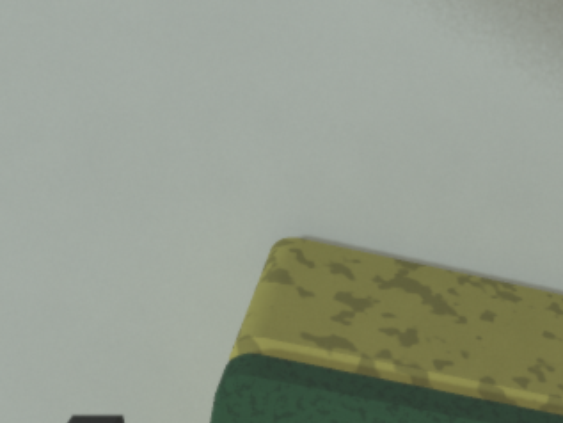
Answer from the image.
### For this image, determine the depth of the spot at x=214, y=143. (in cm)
About 12.9 cm

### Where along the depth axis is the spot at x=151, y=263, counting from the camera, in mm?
About 140 mm

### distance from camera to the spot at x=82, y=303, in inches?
About 5.7 in

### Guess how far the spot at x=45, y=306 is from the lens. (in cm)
About 14.7 cm

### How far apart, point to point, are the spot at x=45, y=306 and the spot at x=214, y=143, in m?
About 0.039 m

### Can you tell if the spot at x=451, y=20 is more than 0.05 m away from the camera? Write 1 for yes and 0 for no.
1

